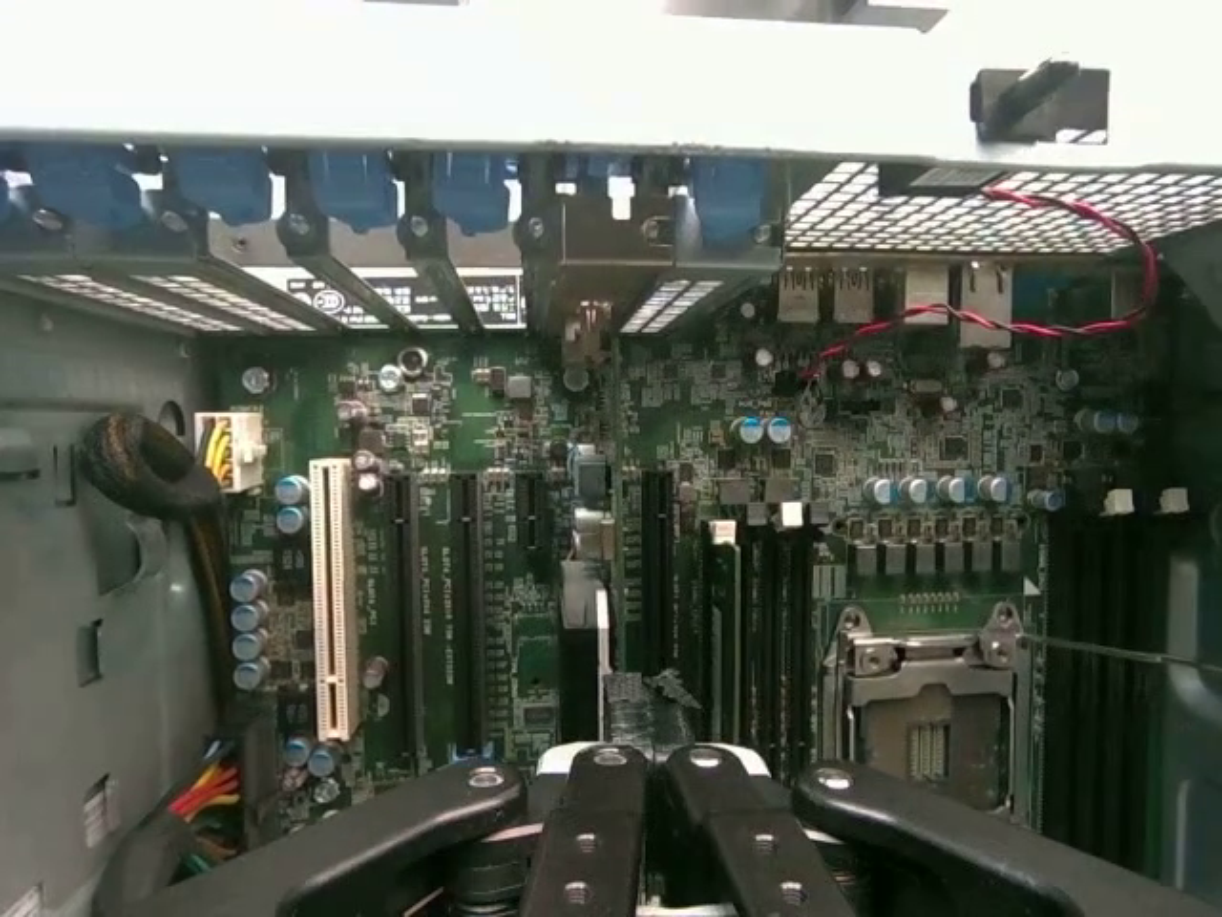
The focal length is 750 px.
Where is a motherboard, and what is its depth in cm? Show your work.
Location: (722, 516)
Edge pixels: (231, 559), (1044, 555)
Apparent size = √((1044 − 231)² + (559 − 555)²) = 813 px
True size ≈ 27.2 cm
Distance = focal length × true size ÷ apparent size = 750 × 27.2 ÷ 813 = 25.1 cm
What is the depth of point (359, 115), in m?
0.09
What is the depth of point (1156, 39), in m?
0.10
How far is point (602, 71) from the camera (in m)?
0.09
